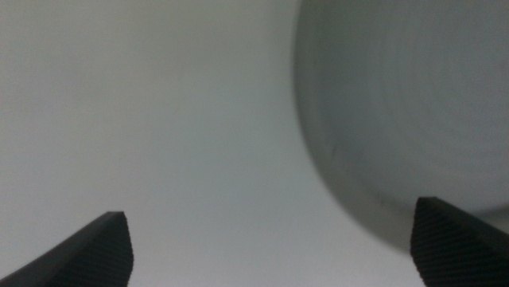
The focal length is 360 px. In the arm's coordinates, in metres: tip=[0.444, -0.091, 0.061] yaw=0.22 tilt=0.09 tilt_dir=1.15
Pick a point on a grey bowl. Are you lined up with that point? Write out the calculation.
Grey bowl: pixel (413, 119)
Spot straight below the gripper: (256, 178)
Gap right in the image ≈ 0.072 m
Gap up in the image ≈ 0.025 m
Image right, in the arm's axes = (cos(yaw), sin(yaw)) = (cos(0.22), sin(0.22)) = (0.976, 0.218)
Image up, in the arm's axes = (-sin(yaw), cos(yaw)) = (-0.218, 0.976)
Move = gap right × image right + gap up × image up = 0.072 × (0.976, 0.218) + 0.025 × (-0.218, 0.976) = (0.065, 0.040) m
New position = tip + move = (0.444, -0.091) + (0.065, 0.040) = (0.509, -0.051) m
Length of the move = √(0.065² + 0.040²) = 0.076 m
Lined up (within 0.02 m)? 0.076 ≥ 0.02, so no
